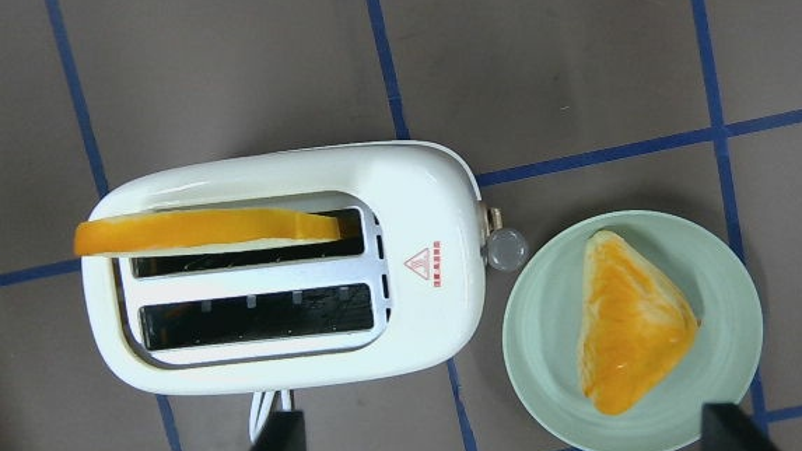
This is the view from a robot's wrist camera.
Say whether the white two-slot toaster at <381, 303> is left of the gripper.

yes

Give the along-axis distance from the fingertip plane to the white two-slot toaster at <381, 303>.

The axial distance from the jaws to the white two-slot toaster at <381, 303> is 7.7 in.

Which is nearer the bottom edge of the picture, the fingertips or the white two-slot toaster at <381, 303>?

The fingertips are closer to the bottom edge than the white two-slot toaster at <381, 303>.

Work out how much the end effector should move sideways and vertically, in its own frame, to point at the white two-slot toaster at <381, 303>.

The sideways and vertical offset from the gripper's axis to the white two-slot toaster at <381, 303> is 2.0 in left and 1.1 in down.

